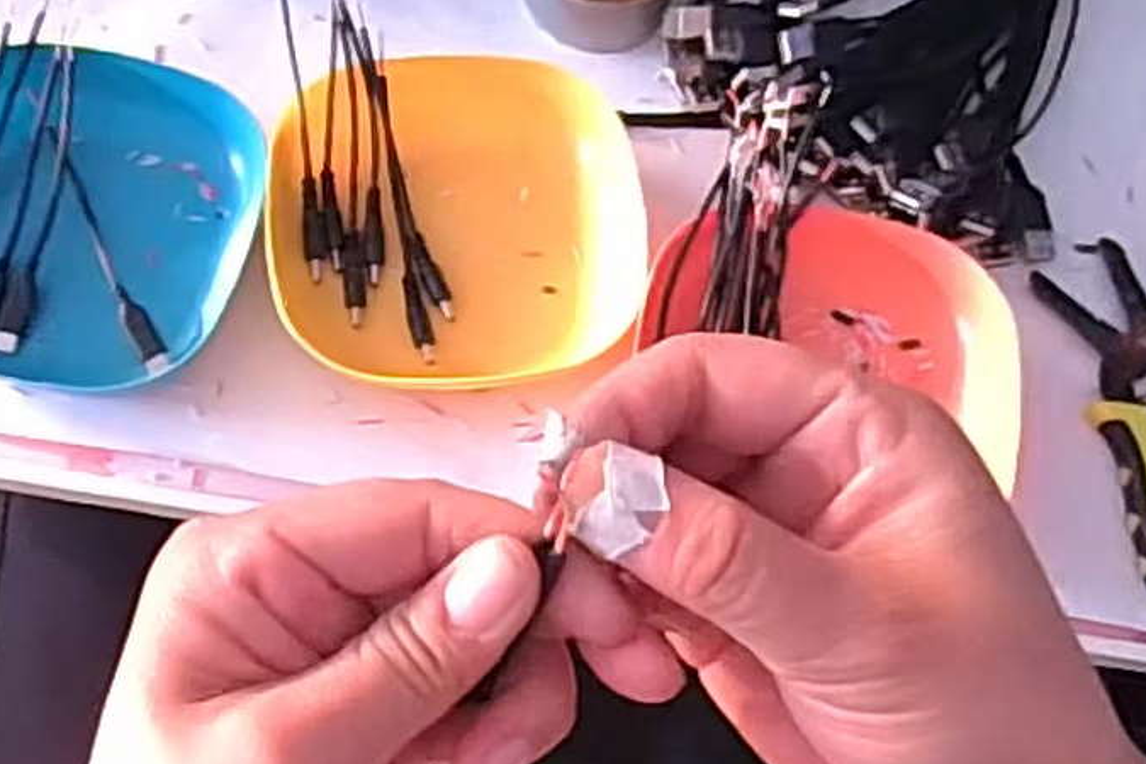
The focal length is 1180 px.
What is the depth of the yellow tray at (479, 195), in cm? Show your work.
Endpoints: (262, 227), (649, 230)
Physical span ≈ 15.0 cm
Apparent span = √((649 − 262)² + (230 − 227)²) = 387 px
Depth = focal length × physical span / apparent span = 1180 × 15.0 / 387 = 45.7 cm
